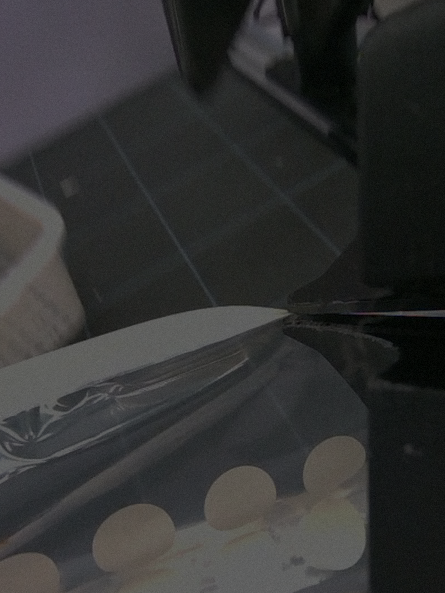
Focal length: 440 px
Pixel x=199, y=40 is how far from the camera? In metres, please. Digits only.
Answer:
0.172
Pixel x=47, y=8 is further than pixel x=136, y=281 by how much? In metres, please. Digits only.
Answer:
0.152
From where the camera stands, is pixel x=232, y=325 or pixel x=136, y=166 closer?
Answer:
pixel x=232, y=325
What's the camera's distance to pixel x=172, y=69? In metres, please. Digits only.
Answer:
0.659
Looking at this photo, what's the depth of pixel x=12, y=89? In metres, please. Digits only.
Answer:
0.613
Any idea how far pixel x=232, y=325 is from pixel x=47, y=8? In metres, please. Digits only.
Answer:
0.640
